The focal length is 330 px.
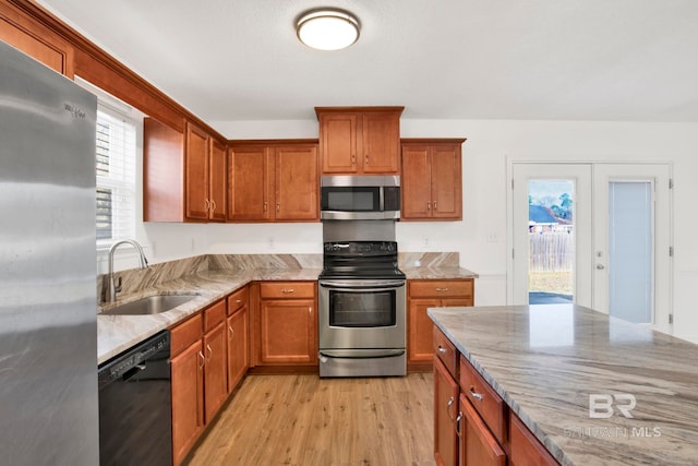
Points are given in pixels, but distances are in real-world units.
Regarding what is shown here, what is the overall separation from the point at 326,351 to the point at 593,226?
3152 millimetres

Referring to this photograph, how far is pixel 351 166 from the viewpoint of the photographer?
10.5 feet

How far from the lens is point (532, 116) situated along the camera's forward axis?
11.4 feet

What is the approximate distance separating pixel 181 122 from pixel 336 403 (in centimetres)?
241

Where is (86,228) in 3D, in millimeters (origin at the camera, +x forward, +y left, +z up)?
(875, 696, 12)

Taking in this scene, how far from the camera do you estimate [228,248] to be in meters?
3.62

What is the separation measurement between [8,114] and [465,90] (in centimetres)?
292

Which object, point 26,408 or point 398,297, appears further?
point 398,297

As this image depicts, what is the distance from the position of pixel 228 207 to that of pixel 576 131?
3.83 m

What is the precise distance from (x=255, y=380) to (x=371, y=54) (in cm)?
277

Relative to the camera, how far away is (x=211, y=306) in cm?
216

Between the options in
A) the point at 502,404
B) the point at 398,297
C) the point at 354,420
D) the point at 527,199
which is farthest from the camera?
the point at 527,199

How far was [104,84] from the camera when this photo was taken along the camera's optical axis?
1.68m

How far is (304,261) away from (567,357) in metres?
2.79

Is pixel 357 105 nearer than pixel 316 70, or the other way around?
pixel 316 70

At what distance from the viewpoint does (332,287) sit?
9.47 feet

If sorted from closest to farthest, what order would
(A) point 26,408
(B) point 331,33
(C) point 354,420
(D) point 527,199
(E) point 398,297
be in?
(A) point 26,408 → (B) point 331,33 → (C) point 354,420 → (E) point 398,297 → (D) point 527,199

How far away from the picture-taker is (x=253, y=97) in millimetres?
2977

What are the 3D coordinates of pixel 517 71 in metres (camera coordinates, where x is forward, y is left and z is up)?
(2.50, -1.28, 1.23)

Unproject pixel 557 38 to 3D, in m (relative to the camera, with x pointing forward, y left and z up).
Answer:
(2.08, -1.32, 1.22)

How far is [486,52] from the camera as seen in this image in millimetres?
2229

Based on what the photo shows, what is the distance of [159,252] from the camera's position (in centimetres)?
277
